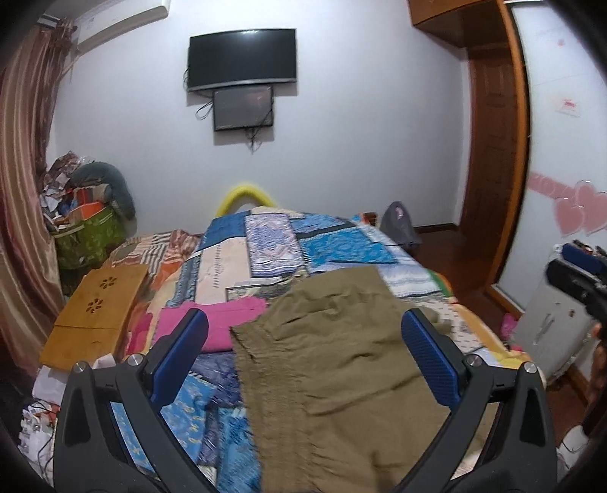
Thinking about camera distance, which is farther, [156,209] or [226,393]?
[156,209]

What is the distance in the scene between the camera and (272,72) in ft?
4.003

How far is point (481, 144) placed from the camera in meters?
1.587

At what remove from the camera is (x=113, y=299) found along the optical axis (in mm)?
559

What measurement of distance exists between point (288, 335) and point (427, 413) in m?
0.262

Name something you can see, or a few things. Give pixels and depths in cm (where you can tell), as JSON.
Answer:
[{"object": "pink garment", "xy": [224, 322]}, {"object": "wooden lap table", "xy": [95, 307]}, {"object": "cluttered green bag", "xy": [87, 239]}, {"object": "patchwork bedspread", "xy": [266, 247], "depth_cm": 75.9}]

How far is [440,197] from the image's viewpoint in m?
2.035

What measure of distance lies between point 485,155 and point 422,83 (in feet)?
2.909

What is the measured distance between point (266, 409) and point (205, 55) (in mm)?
1770

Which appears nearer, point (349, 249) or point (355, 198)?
point (349, 249)

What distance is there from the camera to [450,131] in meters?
1.741

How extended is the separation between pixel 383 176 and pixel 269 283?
5.023ft

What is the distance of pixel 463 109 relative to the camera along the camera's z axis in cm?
165.9

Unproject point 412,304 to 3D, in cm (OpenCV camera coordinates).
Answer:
(25.5, 14.3, 49.9)

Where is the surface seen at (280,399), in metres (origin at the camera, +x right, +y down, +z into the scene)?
(-0.030, 0.198, 0.247)

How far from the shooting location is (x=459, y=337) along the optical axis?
1.293 feet

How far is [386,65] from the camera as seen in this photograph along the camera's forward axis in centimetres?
137.0

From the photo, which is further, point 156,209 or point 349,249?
point 156,209
